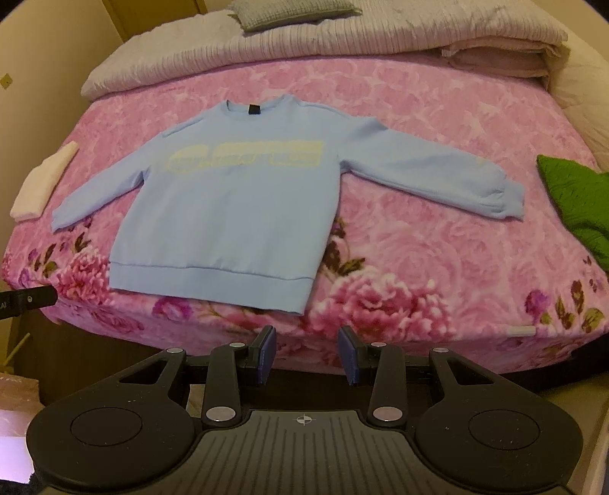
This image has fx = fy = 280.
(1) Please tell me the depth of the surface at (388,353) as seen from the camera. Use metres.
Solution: Looks like 0.090 metres.
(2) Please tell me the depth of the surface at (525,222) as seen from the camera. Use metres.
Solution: Looks like 0.425 metres.
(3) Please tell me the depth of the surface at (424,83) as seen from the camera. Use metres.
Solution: Looks like 0.636 metres.
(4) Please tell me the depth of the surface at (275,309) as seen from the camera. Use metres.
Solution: Looks like 0.418 metres.
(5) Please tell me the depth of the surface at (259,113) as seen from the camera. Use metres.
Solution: Looks like 0.646 metres.
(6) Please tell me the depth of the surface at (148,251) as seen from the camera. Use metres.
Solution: Looks like 0.496 metres.
